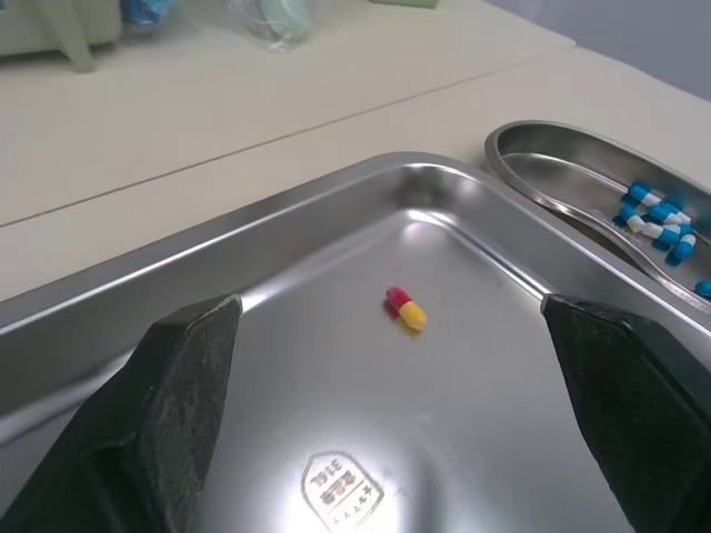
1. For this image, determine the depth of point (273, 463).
~5.1 inches
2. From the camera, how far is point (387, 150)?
~10.1 inches
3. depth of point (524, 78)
~15.4 inches
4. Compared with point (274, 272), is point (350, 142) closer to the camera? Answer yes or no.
No
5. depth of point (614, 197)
~10.6 inches
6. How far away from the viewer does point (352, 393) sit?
~5.9 inches
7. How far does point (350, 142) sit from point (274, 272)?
~4.5 inches
